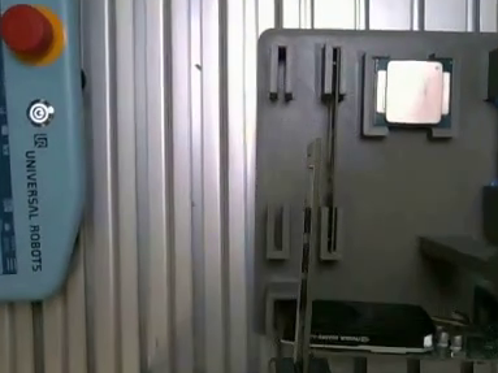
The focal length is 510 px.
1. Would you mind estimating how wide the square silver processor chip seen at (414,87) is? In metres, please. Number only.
0.050
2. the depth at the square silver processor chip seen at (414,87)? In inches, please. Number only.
13.6
